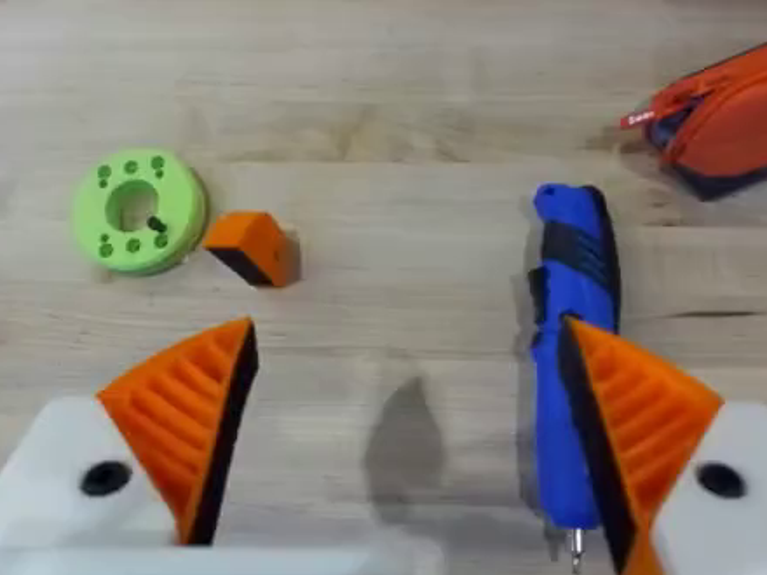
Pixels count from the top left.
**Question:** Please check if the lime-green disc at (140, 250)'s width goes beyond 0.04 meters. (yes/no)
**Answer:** yes

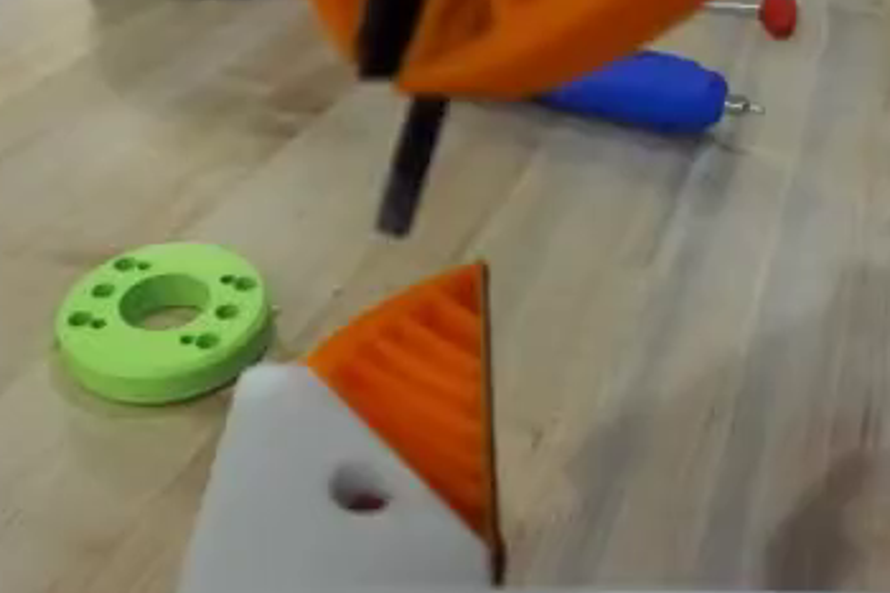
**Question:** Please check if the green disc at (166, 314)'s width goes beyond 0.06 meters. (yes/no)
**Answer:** yes

